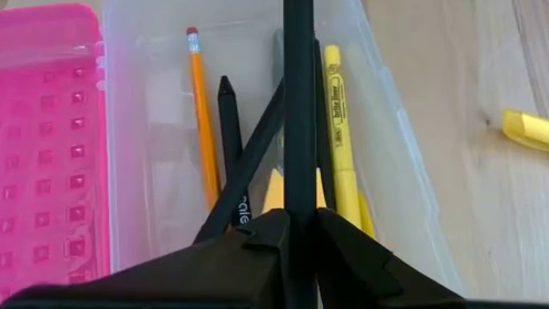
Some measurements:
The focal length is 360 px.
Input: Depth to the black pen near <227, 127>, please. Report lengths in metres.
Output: roughly 0.183 metres
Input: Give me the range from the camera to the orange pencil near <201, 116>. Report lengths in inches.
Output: roughly 7.5 inches
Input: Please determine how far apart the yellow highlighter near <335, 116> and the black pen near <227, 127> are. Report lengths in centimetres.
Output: roughly 5.6 centimetres
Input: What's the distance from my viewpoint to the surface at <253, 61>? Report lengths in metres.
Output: roughly 0.210 metres
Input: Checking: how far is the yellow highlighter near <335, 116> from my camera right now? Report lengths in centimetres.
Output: roughly 18.9 centimetres
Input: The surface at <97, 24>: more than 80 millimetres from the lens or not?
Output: yes
